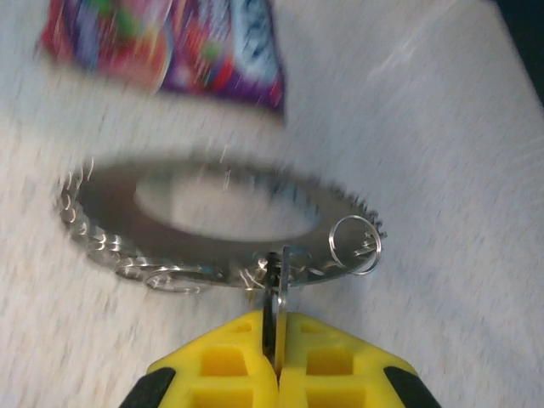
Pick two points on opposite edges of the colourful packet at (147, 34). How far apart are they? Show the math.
Physical size: about 14.6 cm
Edges: (48, 18), (279, 57)
Size in pixels = sqrt((279 - 48)^2 + (57 - 18)^2) = 234 px
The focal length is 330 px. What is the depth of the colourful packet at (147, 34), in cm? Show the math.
Depth = focal length * physical size / size in pixels = 330 * 14.6 / 234 = 20.6 cm
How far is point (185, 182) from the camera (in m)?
0.207
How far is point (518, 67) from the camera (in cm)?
52.7
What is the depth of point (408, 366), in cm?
6.4
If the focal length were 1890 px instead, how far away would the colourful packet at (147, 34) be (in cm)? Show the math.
Depth = focal length * physical size / size in pixels = 1890 * 14.6 / 234 = 117.9 cm
